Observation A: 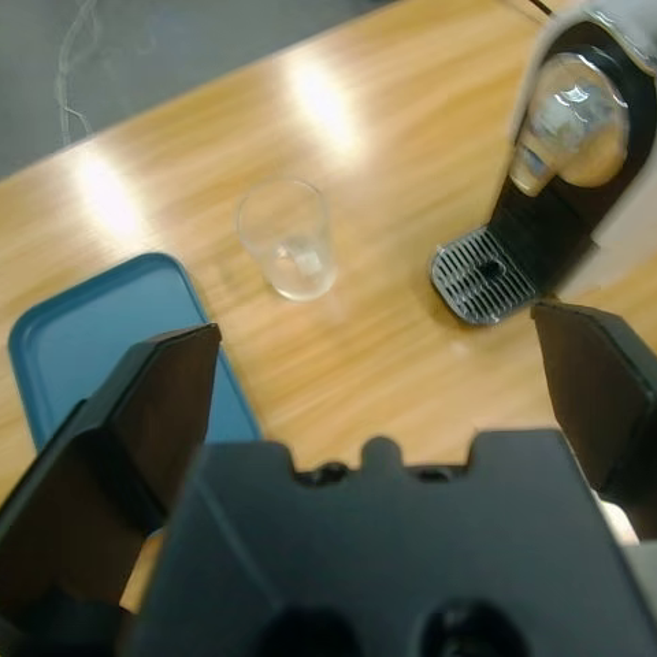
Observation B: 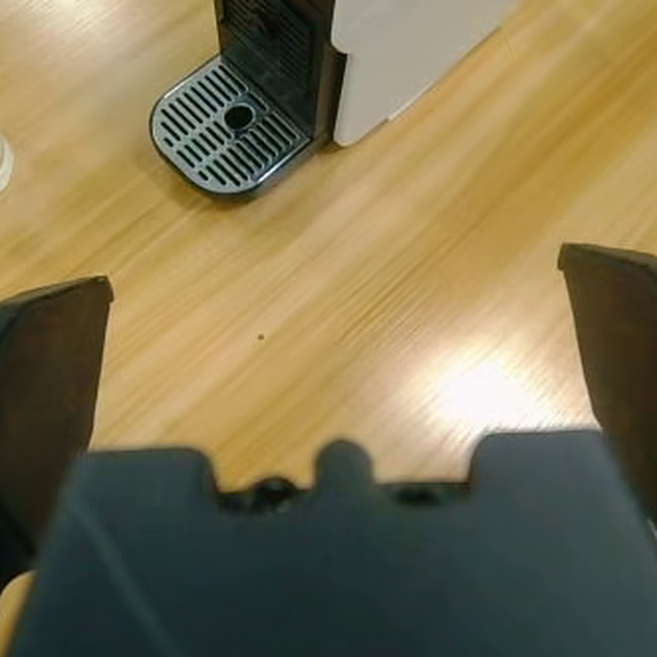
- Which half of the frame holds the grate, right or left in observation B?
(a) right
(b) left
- b
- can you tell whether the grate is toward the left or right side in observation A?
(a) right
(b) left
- a
